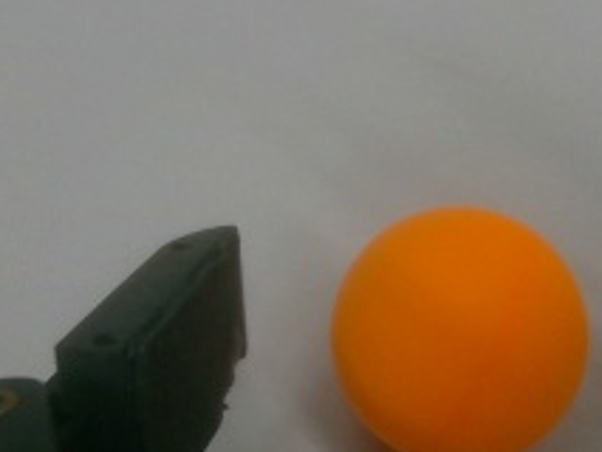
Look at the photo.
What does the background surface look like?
It is a plain, pale grey or whitish surface.
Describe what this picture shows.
A bright orange ball sits at the lower right against a plain pale grey surface, with a dark gripper finger at the lower left.
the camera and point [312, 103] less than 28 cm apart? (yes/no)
Yes
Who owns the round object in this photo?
The photo can't show who owns it, so I can't tell.
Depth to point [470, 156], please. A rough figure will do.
It's 14 cm away.
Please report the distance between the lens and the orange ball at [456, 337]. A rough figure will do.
Looks like 9 cm.
